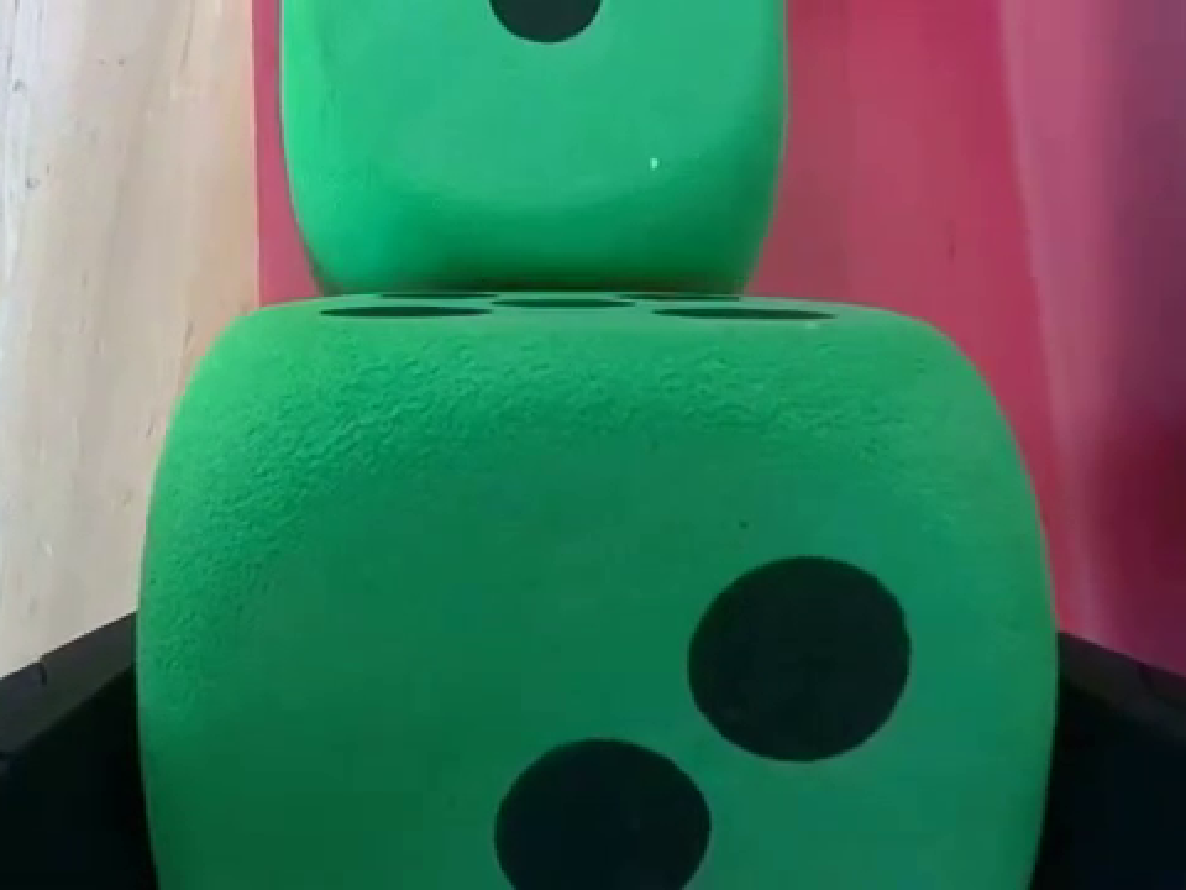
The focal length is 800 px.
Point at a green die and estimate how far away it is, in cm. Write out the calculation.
Position in the image: (594, 594)
Edges: (144, 592), (1048, 592)
Apparent size = 1048 - 144 = 904 px
Actual size: about 7.3 cm
Depth = focal length * actual size / apparent size = 800 * 7.3 / 904 = 6.5 cm
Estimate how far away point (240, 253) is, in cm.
19.5
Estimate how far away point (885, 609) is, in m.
0.061
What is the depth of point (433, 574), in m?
0.061
